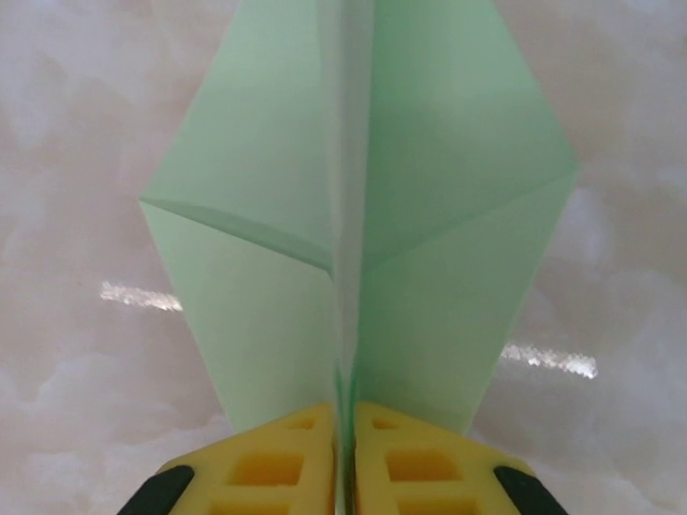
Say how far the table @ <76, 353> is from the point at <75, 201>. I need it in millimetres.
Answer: 38 mm
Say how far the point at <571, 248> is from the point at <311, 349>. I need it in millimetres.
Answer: 67 mm
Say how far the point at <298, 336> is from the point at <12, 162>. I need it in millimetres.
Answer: 83 mm
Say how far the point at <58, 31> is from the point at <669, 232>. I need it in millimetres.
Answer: 159 mm
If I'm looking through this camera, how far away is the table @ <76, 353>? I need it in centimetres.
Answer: 10.3 cm
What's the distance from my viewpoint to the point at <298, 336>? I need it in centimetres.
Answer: 9.8 cm
